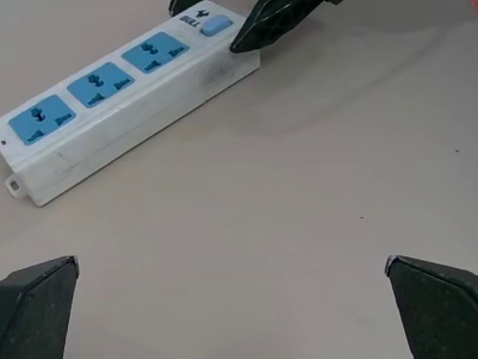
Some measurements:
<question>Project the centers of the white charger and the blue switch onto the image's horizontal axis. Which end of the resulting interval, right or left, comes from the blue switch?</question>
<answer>right</answer>
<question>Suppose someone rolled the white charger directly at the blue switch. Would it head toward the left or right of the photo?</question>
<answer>right</answer>
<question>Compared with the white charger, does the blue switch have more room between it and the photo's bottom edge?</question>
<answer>yes</answer>
